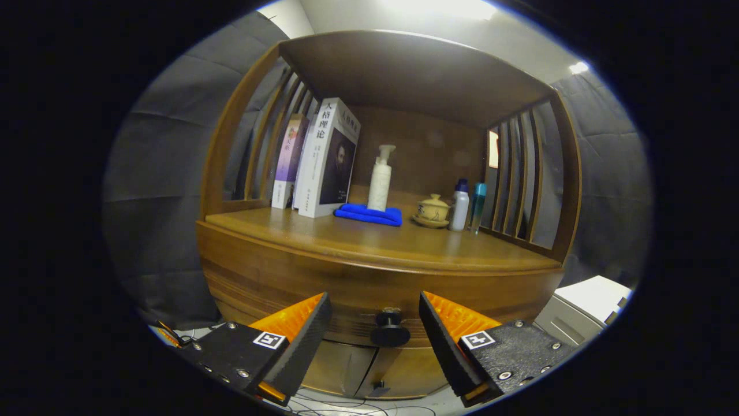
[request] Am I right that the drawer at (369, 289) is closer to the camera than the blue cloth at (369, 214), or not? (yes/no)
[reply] yes
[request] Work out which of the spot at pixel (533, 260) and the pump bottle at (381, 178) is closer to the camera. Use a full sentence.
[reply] Between the spot at pixel (533, 260) and the pump bottle at (381, 178), the lens is nearest to the spot at pixel (533, 260).
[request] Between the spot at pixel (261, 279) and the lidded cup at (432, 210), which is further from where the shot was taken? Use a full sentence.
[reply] Between the lidded cup at (432, 210) and the spot at pixel (261, 279), the one lying at greater depth is the lidded cup at (432, 210).
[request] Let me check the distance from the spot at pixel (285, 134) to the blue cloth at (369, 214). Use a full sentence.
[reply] The real-world distance between the spot at pixel (285, 134) and the blue cloth at (369, 214) is approximately 26.5 cm.
